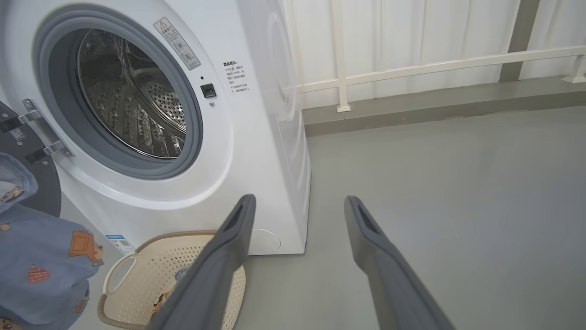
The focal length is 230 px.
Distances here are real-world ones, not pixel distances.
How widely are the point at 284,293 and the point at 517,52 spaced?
148.4cm

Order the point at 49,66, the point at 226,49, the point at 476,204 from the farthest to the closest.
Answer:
the point at 476,204 → the point at 49,66 → the point at 226,49

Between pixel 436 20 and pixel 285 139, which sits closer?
pixel 285 139

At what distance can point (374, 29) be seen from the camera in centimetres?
103.6

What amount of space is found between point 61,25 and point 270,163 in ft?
1.38

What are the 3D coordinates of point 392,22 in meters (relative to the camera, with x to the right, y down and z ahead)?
(0.462, -0.655, 1.019)

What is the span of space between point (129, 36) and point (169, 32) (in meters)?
0.07

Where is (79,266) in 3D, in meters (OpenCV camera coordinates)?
(-0.271, 0.130, 0.275)

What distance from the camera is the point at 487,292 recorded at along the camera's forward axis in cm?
43.2

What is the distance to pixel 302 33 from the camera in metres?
1.04

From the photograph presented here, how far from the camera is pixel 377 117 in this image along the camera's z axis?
1.11m

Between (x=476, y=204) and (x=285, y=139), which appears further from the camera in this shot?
(x=476, y=204)

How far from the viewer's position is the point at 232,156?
44.3 centimetres

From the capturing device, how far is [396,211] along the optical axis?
0.66 metres

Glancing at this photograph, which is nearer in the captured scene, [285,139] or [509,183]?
[285,139]

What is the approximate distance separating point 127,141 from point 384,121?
3.425 feet

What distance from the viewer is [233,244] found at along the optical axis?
72 mm

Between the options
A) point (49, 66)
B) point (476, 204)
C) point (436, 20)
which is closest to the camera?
point (49, 66)

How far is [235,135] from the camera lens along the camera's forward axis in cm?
41.6

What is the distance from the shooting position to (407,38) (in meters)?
1.05

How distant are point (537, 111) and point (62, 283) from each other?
156.8cm

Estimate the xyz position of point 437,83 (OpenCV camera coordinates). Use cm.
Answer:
(79.4, -44.0, 120.4)

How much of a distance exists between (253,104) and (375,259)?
1.142 ft
